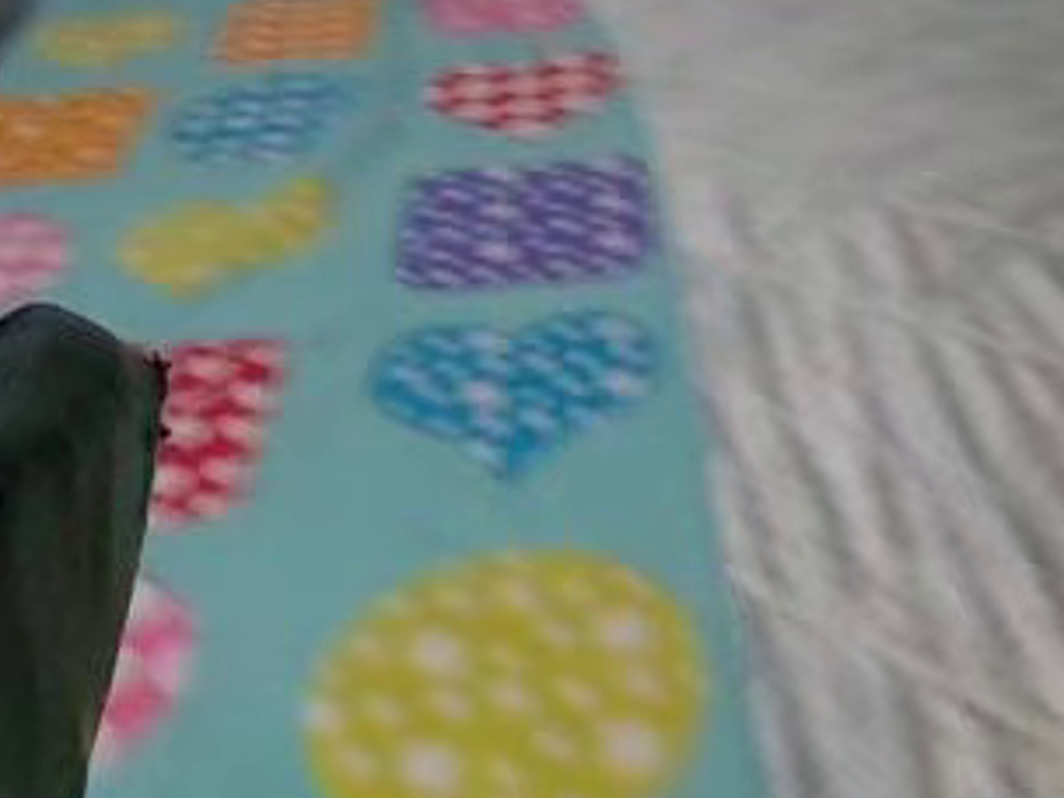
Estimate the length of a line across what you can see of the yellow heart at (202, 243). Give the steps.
Actual span ≈ 12.1 cm
Opposite edges: (129, 273), (331, 193)
Span in pixels = √((331 - 129)² + (273 - 193)²) = 217 px
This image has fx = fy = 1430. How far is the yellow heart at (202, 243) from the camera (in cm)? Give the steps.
Depth = focal length · actual span / span in pixels = 1430 · 12.1 / 217 = 79.7 cm
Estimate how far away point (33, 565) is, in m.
0.076
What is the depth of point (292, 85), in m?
0.935
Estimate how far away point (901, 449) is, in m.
0.552
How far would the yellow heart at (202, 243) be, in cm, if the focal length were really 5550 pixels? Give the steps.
Depth = focal length · actual span / span in pixels = 5550 · 12.1 / 217 = 309.5 cm
